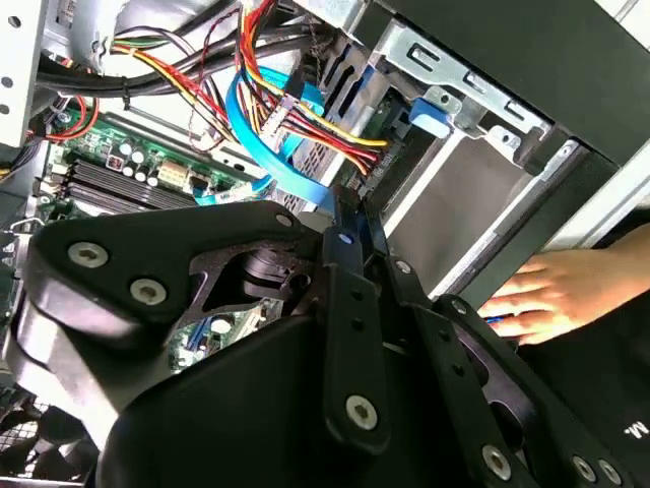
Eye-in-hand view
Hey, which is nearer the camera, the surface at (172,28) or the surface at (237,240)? The surface at (237,240)
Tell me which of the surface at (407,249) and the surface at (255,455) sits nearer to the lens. The surface at (255,455)
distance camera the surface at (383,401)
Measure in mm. 68mm
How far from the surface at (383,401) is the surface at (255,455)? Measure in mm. 23mm
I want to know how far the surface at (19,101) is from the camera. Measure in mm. 136mm
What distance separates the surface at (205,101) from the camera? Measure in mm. 229mm
